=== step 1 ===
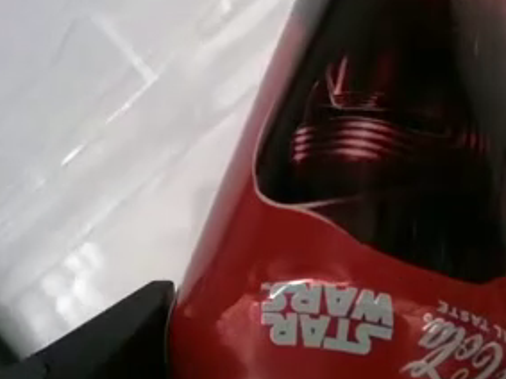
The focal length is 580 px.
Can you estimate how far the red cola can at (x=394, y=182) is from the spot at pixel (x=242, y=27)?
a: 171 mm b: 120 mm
a

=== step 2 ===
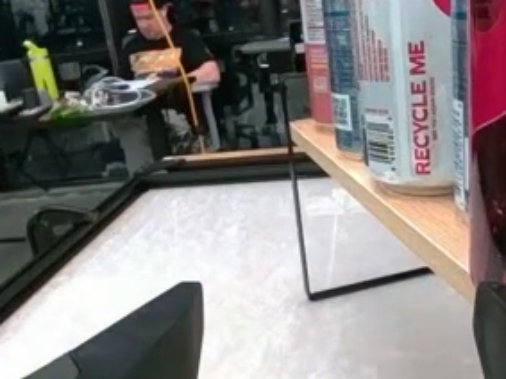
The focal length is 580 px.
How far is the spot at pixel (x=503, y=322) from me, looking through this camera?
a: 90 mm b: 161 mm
a

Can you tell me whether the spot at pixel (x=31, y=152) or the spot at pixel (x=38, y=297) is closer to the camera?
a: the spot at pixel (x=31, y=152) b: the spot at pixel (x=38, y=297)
b

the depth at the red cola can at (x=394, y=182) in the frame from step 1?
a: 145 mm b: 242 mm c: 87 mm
c

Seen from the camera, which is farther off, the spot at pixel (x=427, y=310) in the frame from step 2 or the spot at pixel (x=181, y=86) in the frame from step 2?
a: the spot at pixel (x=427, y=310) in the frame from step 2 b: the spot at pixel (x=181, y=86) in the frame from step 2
b

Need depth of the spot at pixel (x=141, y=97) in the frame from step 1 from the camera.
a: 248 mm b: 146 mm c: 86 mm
a

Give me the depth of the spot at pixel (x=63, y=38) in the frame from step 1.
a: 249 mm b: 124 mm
a

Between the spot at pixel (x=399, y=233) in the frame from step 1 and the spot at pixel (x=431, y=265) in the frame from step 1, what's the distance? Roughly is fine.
6 mm

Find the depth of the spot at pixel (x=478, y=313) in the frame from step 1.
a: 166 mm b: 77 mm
b

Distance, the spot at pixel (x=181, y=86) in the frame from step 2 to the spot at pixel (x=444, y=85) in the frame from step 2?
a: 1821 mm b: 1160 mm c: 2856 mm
c

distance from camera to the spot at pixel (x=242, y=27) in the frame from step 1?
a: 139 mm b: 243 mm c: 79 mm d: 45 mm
b

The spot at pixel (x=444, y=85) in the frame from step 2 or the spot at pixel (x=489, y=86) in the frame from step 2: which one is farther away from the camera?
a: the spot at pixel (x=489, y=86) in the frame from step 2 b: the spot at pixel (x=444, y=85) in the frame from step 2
b

